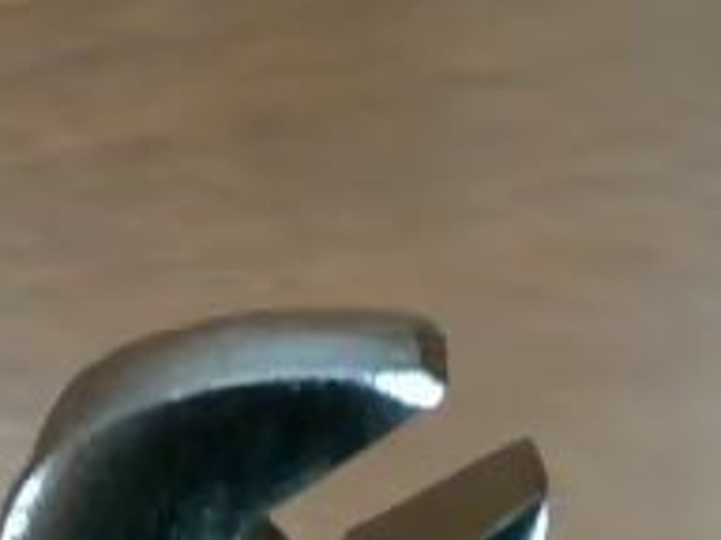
**From where this photo was taken, how far away is the wrench located at (x=212, y=470)? Answer in centimeters. Roughly is fine.**
About 9cm from the camera.

**Work out how far the spot at (x=54, y=241) is from the camera's viewpoint. Answer in centimeters. Roughly is fine.**
21cm, roughly.

**How far into the scene is the spot at (x=373, y=20), counting from the camera? Answer in centimeters. Roughly is fine.**
20cm from the camera.

**Distance between the wrench located at (x=212, y=470) and the spot at (x=388, y=99) please
Answer in centimeters. Roughly is fine.**
It comes to 12cm.

